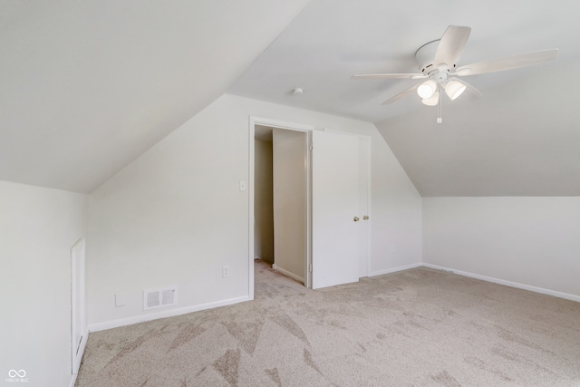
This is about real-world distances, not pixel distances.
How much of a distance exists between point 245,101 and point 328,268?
2.29 metres

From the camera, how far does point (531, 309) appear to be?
2.76 metres

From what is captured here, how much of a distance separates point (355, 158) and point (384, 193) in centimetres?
88

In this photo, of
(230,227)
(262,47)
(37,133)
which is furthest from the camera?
(230,227)

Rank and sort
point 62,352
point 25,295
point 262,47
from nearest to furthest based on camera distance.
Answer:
point 25,295 → point 62,352 → point 262,47

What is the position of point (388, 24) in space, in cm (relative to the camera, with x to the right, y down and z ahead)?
(64, -109, 173)

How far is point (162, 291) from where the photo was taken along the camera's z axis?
2521mm

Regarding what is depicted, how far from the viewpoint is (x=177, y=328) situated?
230 centimetres

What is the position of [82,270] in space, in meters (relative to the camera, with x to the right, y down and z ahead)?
(-1.48, 0.55, 1.91)

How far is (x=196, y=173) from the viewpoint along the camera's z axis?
2.71 metres

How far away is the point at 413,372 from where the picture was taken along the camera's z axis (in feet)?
5.74

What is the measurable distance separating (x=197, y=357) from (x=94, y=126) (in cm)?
170

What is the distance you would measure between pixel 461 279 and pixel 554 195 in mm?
1522

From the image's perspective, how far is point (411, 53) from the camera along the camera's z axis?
6.71ft

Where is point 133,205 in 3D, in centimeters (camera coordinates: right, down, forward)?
(-142, 11, 244)

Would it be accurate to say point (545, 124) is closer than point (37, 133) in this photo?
No

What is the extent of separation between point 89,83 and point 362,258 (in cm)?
386

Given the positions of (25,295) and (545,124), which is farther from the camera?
(545,124)

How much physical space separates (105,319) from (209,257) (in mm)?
986

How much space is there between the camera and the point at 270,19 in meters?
1.21

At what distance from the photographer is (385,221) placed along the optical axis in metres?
4.18

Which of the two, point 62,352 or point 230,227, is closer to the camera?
point 62,352

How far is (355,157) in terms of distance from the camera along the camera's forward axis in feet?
12.2
